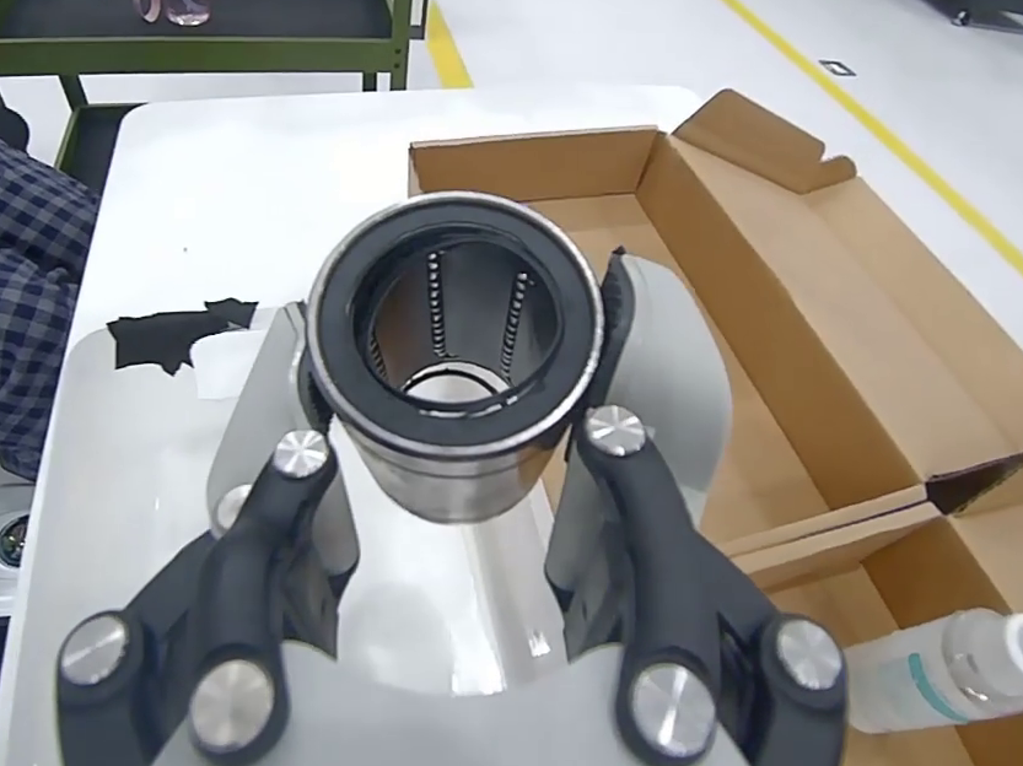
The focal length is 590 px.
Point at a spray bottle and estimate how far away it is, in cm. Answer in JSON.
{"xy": [965, 667], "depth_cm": 20.9}
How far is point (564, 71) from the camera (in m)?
1.95
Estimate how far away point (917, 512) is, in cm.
28.1
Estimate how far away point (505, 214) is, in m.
0.12
